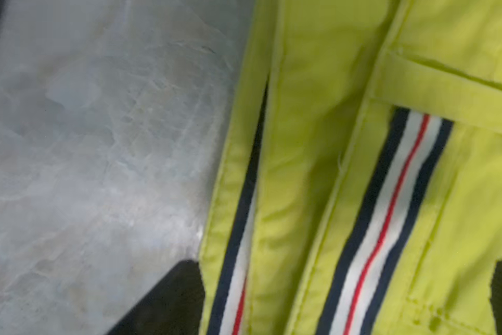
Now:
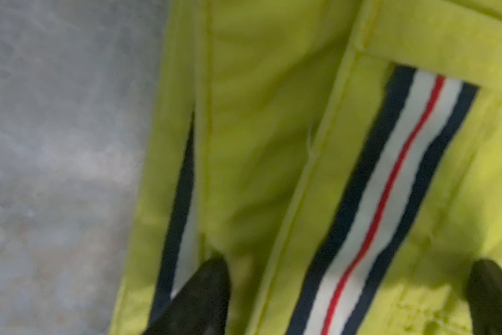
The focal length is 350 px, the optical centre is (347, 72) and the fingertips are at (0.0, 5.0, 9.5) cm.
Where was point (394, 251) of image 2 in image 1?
[401, 248]
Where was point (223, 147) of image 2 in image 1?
[281, 168]
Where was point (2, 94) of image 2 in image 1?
[124, 133]
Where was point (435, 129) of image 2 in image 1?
[425, 152]
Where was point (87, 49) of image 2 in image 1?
[183, 102]
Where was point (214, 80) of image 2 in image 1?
[278, 119]
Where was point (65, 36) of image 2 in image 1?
[170, 93]
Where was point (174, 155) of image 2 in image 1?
[240, 176]
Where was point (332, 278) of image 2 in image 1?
[356, 269]
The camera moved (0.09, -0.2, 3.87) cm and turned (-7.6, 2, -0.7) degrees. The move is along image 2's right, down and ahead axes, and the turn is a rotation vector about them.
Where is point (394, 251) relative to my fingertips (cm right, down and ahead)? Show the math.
Same point in image 1: (401, 248)
Lens distortion: small
Corrected for the turn = (401, 248) rotated by (7.6, -2, 0.7) degrees = (384, 193)
Shift in y = 193 - 251 = -58 px
Pixels from centre = 193 - 72 = 121 px
Depth = (focal length * move down - pixels from centre * move ahead) / shift = (350 * (-0.2) - 121 * 3.87) / (-58) = (-70 - 468.27) / (-58) = -538.27 / (-58) = 9.3 cm
Right of the camera: about 1.2 cm
Down from the camera: about 4.4 cm
From the fingertips = (right, down, depth) - fingertips = (1.2, 4.4, 9.3) - (0.0, 5.0, 9.5) = (1.2, -0.6, -0.2) cm
Between the fingers? yes
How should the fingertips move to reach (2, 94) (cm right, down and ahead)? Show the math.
Same point in image 1: (124, 133)
Lens distortion: small
Corrected for the turn = (124, 133) rotated by (7.6, -2, 0.7) degrees = (109, 84)
Shift in x = 109 - 2 = 107 px
Pixels from centre = 109 - 347 = -238 px
Depth = (focal length * move right - pixels from centre * move ahead) / shift = (350 * 0.09 - (-238) * 3.87) / 107 = (31.5 - (-921.06)) / 107 = 952.56 / 107 = 8.9 cm
Right of the camera = (x - centre x) * depth / focal length = (2 - 347) * 8.9 / 350 = -8.8 cm
Down from the camera = (y - centre y) * depth / focal length = (94 - 72) * 8.9 / 350 = 0.6 cm
From the fingertips = (right, down, depth) - fingertips = (-8.8, 0.6, 8.9) - (0.0, 5.0, 9.5) = (-8.8, -4.4, -0.6) cm
Between the fingers? no
